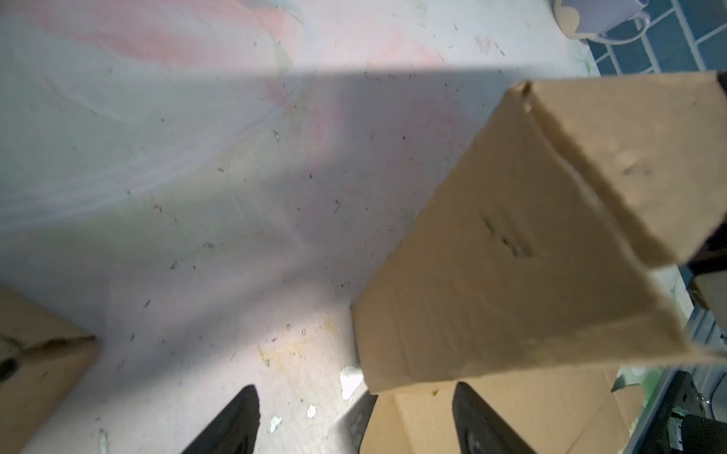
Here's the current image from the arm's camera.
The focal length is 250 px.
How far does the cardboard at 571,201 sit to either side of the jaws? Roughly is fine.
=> Right by 5 centimeters
